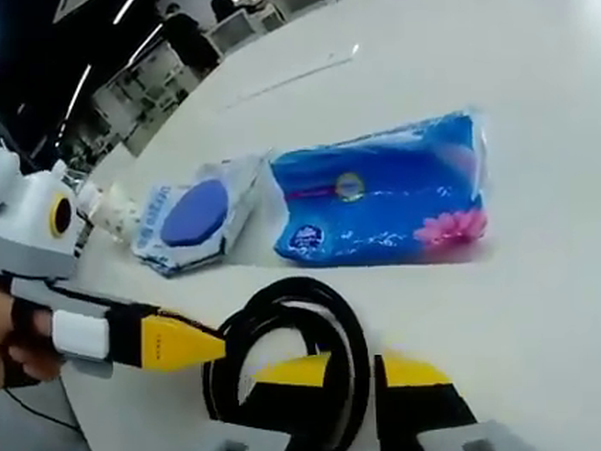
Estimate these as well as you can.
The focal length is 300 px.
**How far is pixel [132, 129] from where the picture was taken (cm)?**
About 505.1 centimeters

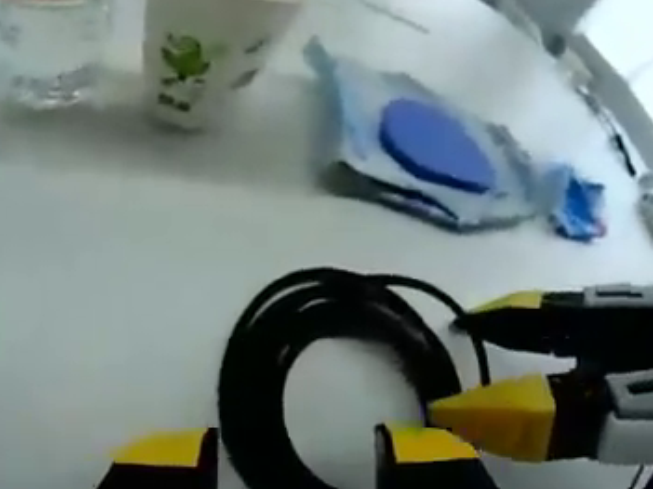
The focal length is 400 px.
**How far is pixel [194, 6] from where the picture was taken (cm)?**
About 11.9 centimeters

